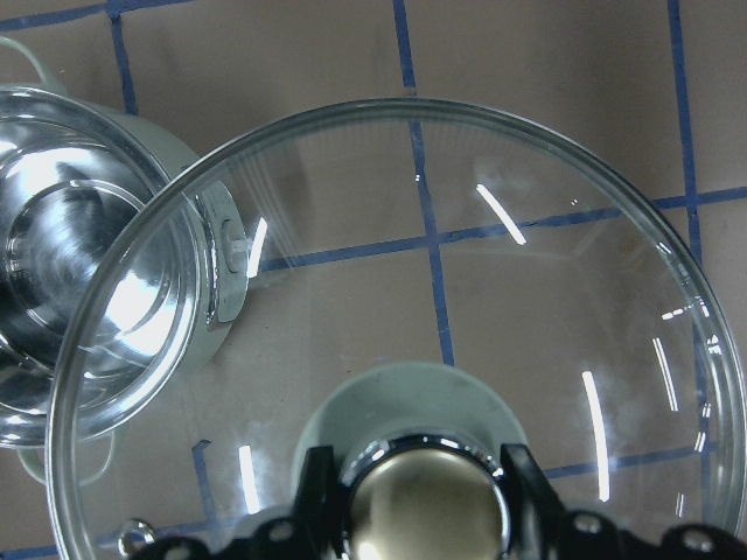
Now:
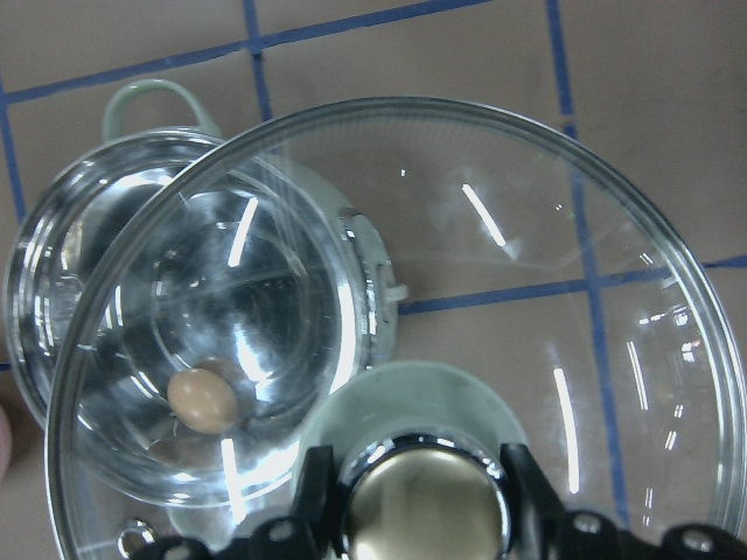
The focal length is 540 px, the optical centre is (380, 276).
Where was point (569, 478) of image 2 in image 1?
hidden
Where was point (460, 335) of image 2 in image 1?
[317, 289]
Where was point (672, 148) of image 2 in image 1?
hidden
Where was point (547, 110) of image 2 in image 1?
[393, 82]
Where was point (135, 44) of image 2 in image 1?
out of view
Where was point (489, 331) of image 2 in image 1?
[343, 286]
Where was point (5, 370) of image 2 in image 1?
out of view
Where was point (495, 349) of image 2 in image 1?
[348, 302]
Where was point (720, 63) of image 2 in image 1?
[540, 45]
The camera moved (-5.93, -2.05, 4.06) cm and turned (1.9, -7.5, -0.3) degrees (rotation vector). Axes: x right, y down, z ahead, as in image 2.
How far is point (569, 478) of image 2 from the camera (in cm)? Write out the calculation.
In image 1: hidden, so can't triangulate
Depth by eye ~ 44.7 cm
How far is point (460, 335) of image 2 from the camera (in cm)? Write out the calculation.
In image 1: (317, 289)
Lens distortion: small
Without the rotation = (317, 289) rotated by (-1.9, 7.5, 0.3) degrees = (388, 307)
Parallax in x = 388 - 460 = -72 px
Pixels from centre = 388 - 380 = 8 px
Depth = (focal length * move right - pixels from centre * move ahead) / parallax = (540 * (-5.93) - 8 * 4.06) / (-72) = (-3202.2 - 32.48) / (-72) = -3234.68 / (-72) = 44.9 cm
